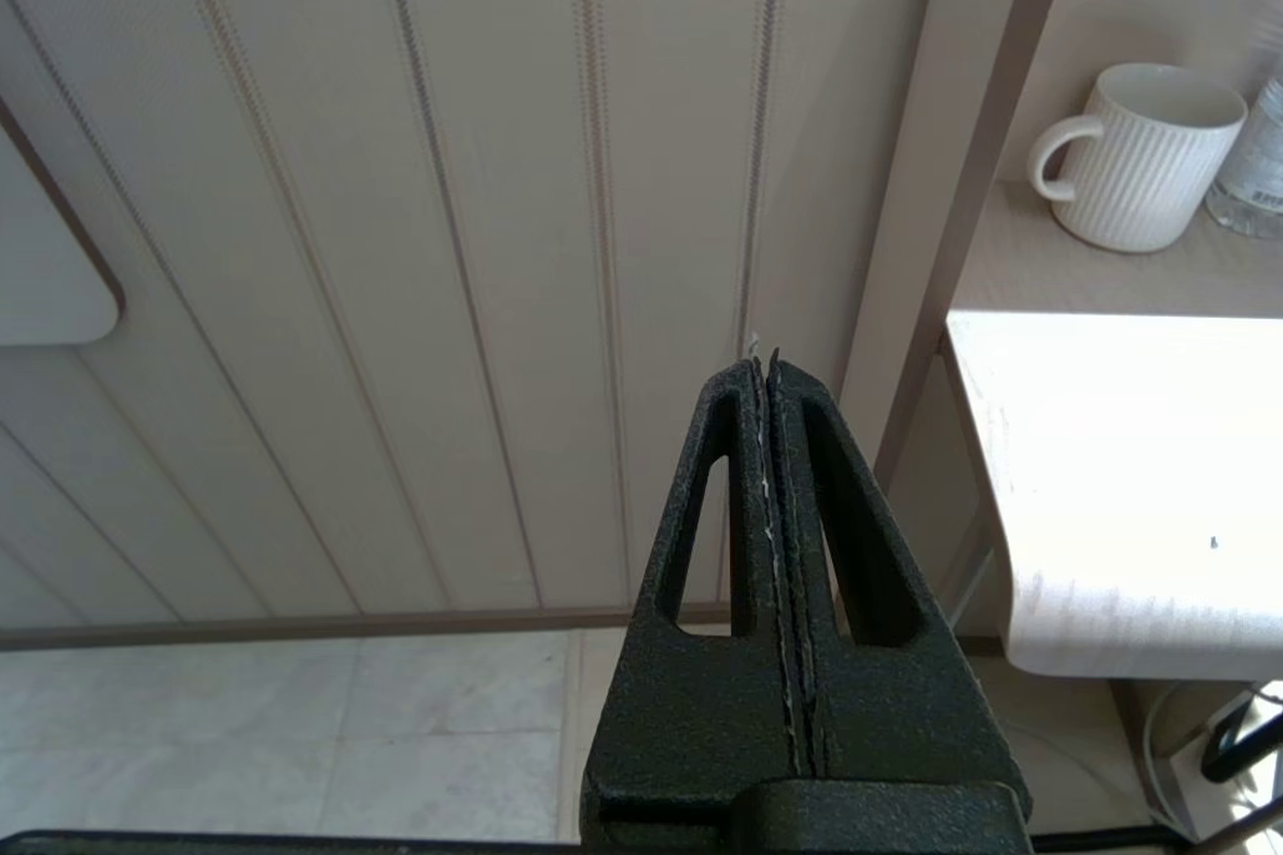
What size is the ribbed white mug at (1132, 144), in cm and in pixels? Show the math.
Physical span ~ 12.9 cm
Opposite edges: (1081, 237), (1176, 67)
Apparent span = sqrt((1176 - 1081)**2 + (237 - 67)**2) = 195 px
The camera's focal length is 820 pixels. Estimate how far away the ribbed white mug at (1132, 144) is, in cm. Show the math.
Depth = focal length * physical span / apparent span = 820 * 12.9 / 195 = 54.2 cm
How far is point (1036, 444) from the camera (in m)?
0.452
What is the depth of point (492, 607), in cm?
117.8
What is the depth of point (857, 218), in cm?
69.3
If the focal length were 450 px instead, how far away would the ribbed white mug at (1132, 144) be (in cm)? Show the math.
Depth = focal length * physical span / apparent span = 450 * 12.9 / 195 = 29.8 cm
